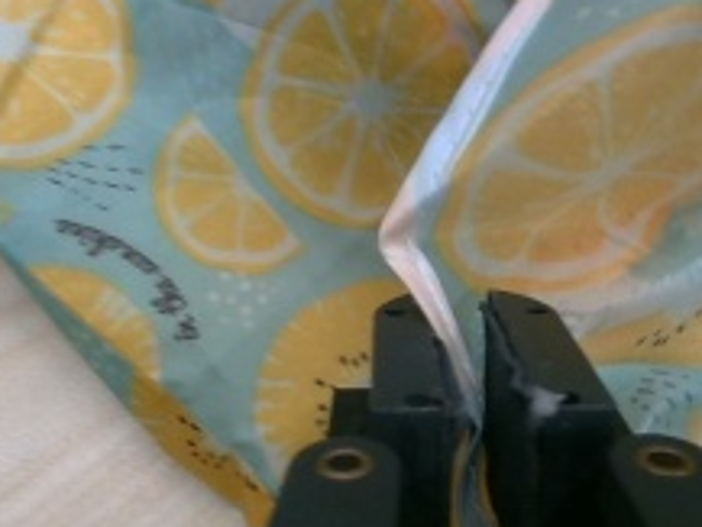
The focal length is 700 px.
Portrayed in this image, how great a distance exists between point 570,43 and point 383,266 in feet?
0.16

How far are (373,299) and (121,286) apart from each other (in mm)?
50

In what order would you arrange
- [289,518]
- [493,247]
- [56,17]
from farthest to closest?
[56,17] > [493,247] > [289,518]

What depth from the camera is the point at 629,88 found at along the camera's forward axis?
0.13 m

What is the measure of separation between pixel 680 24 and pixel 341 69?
66mm

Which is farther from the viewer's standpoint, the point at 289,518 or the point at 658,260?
the point at 658,260

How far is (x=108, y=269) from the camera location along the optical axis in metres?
0.14

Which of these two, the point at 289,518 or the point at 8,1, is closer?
the point at 289,518

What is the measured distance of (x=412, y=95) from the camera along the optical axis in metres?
0.14

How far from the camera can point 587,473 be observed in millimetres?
74

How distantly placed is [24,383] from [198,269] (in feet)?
0.13

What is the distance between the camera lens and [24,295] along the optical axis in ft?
0.48

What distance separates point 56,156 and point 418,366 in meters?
0.10

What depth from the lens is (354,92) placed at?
5.72 inches

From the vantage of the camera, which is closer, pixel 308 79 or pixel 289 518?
pixel 289 518

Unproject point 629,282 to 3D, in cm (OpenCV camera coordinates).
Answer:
(5.4, 0.4, 13.2)

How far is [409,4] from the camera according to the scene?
14.4cm

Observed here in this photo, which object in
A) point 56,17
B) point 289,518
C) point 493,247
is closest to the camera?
point 289,518

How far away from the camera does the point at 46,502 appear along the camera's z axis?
0.428 ft

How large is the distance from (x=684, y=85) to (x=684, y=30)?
1.0 cm

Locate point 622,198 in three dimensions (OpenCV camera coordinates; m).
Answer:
(0.050, -0.012, 0.127)

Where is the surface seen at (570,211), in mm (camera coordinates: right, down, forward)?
(40, -9, 124)

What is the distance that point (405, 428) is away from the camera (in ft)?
0.26
